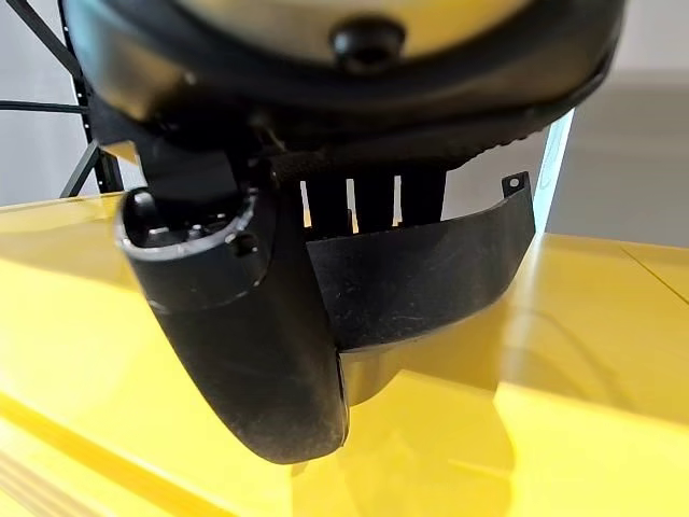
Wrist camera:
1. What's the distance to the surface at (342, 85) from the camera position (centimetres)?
5.0 cm
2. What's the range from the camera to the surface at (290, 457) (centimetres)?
8.4 cm
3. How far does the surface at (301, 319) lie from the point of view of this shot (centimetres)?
6.9 cm
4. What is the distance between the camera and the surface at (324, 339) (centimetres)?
7.7 cm
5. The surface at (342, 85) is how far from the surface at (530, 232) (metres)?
0.102 m
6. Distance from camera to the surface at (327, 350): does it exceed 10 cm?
no
